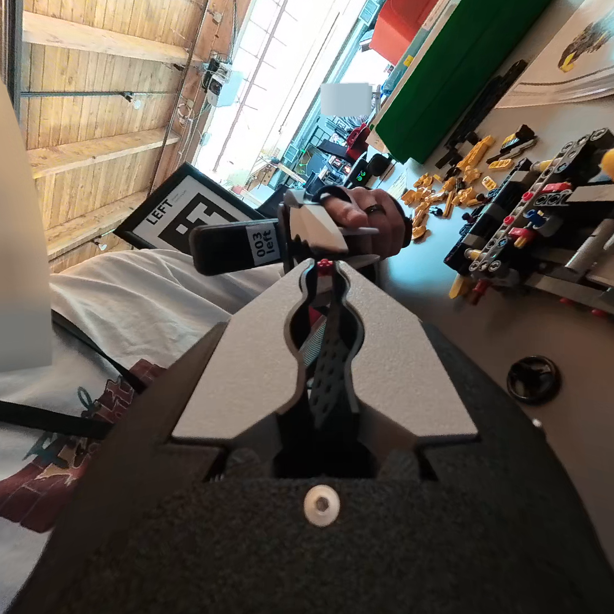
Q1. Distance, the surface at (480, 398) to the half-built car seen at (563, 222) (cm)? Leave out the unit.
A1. 13.1

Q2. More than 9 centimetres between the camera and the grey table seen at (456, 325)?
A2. yes

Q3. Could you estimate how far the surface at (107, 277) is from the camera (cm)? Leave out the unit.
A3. 37.6

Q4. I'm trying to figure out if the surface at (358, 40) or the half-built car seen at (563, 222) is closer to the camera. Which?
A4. half-built car seen at (563, 222)

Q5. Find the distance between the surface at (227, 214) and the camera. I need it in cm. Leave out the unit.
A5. 76.7

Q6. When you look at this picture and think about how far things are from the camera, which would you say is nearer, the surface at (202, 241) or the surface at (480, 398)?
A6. surface at (480, 398)

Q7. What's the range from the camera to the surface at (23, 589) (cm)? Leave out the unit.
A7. 5.0

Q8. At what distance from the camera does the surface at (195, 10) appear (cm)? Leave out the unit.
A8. 403.1

